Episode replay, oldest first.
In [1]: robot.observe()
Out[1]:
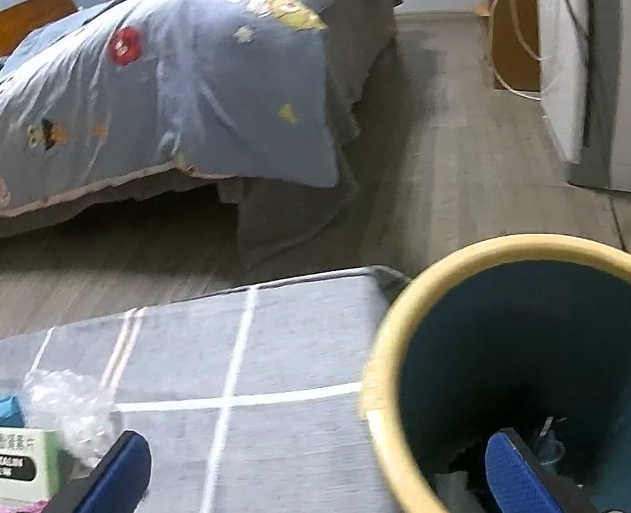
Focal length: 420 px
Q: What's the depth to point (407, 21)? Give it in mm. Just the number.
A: 2623
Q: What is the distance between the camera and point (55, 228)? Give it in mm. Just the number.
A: 1178
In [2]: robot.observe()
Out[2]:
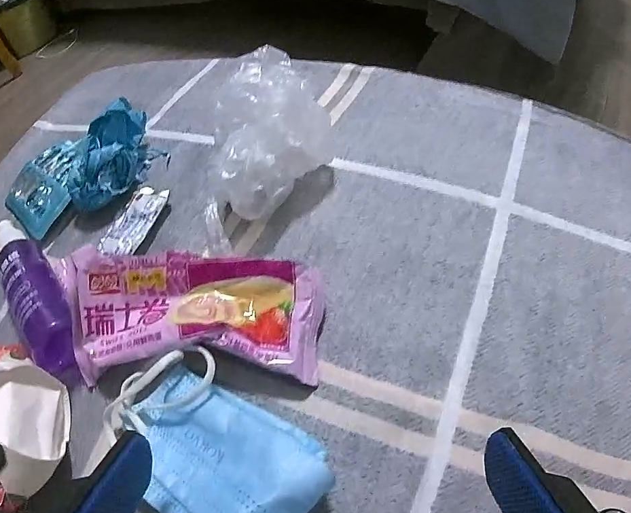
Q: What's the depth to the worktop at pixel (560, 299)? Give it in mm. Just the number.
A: 168
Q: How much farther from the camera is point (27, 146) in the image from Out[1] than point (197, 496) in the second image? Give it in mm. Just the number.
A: 694
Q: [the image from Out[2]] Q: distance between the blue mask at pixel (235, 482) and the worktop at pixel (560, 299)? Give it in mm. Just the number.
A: 157
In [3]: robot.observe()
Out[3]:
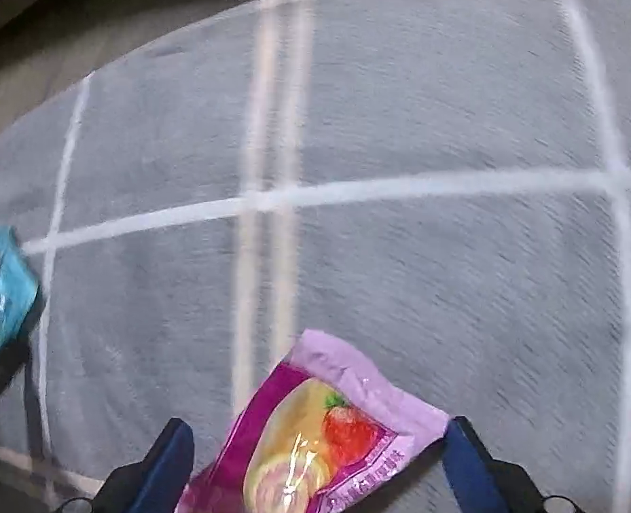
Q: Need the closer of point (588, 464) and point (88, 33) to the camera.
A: point (588, 464)
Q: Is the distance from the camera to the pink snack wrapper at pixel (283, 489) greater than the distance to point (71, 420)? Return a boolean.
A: false
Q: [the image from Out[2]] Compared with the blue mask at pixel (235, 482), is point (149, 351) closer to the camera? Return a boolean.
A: false
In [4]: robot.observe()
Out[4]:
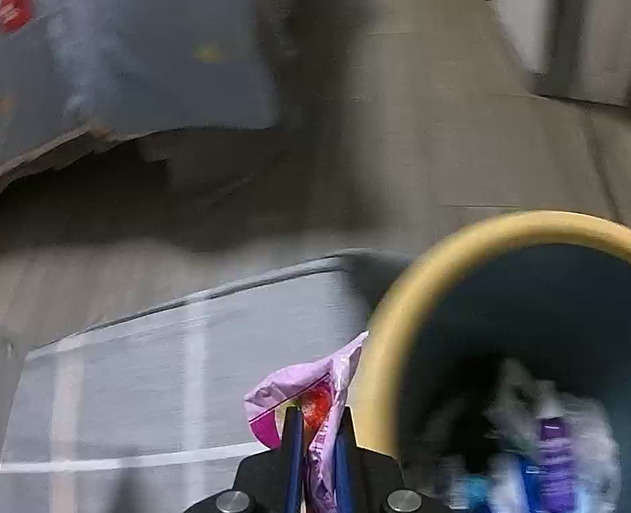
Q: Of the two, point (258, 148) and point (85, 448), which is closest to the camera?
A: point (85, 448)
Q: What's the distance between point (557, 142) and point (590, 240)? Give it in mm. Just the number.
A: 512
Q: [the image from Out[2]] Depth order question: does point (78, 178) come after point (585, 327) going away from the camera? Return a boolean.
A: true
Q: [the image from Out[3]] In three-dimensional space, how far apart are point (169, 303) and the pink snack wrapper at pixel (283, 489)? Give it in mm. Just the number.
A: 87
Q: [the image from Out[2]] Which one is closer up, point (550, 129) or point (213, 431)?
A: point (213, 431)
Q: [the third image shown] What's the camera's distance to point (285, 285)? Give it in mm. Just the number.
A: 145
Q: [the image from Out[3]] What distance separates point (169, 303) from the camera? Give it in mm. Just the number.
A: 159
